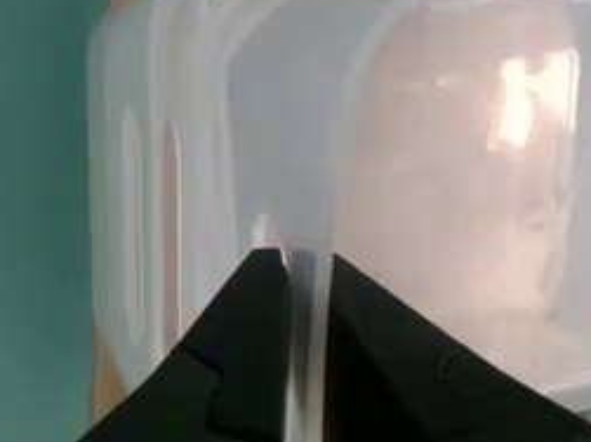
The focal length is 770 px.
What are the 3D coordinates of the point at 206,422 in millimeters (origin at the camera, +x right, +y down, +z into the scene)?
(-7, 16, 63)

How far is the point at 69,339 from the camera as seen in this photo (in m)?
0.401

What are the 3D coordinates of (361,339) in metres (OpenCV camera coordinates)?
(0.007, 0.012, 0.080)

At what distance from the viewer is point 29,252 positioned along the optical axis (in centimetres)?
38.3

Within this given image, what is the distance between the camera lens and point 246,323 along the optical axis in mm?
82

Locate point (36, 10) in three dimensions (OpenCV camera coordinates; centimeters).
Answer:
(-12.8, -10.4, 36.3)

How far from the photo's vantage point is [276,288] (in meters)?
0.093

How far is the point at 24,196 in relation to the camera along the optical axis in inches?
14.82

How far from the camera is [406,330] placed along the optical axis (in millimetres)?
82

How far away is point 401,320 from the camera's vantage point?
3.34 inches

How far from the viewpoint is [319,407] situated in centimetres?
9.6

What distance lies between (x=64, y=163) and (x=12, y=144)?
28 mm

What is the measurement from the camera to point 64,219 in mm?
389
